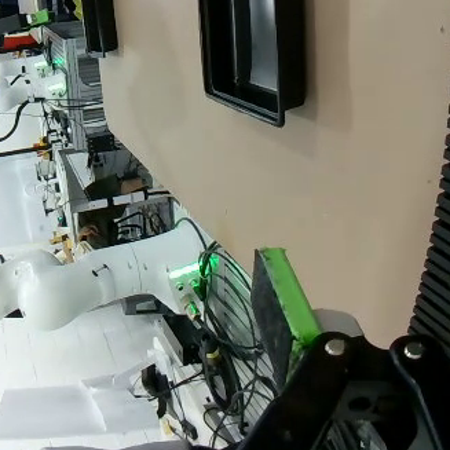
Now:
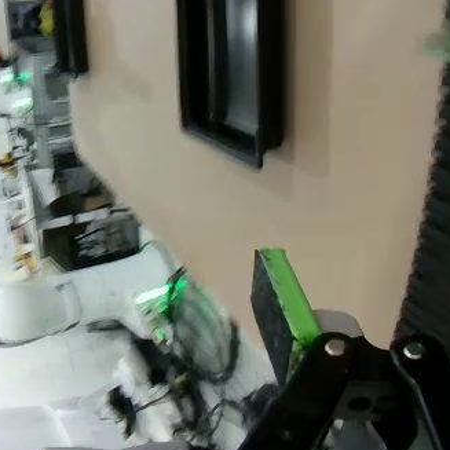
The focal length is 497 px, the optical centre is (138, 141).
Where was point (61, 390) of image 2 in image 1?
[95, 368]
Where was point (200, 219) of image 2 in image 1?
[227, 187]
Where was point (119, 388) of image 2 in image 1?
[153, 366]
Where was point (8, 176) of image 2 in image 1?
[43, 160]
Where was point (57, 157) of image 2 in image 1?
[92, 141]
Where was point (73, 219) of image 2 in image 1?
[109, 202]
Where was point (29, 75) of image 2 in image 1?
[63, 59]
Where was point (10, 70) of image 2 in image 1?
[44, 56]
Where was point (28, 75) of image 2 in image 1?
[61, 59]
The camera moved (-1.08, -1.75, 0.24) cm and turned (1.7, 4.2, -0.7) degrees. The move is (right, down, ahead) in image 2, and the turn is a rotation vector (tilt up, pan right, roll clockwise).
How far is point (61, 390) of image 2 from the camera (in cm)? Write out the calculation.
In image 1: (95, 368)
Lens distortion: too large to triangulate
Estimated depth ≈ 302.4 cm
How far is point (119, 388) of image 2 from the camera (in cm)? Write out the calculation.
In image 1: (153, 366)
Lens distortion: too large to triangulate
Estimated depth ≈ 125.6 cm
